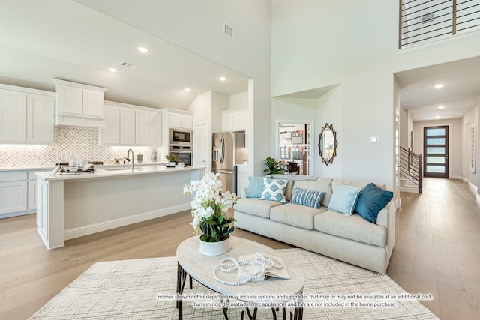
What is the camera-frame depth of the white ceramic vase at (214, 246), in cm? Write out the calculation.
Edges: (198, 249), (230, 246)
Physical size parallel to the image plane ≈ 23.3 cm
Apparent size = √((230 − 198)² + (249 − 246)²) = 32 px
Focal length ≈ 220 px
Depth = focal length × physical size / apparent size = 220 × 23.3 / 32 = 160.2 cm
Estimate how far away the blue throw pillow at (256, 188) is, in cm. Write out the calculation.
Edges: (255, 176), (255, 198)
Physical size parallel to the image plane ≈ 35.5 cm
Apparent size = 198 − 176 = 22 px
Depth = focal length × physical size / apparent size = 220 × 35.5 / 22 = 355.0 cm
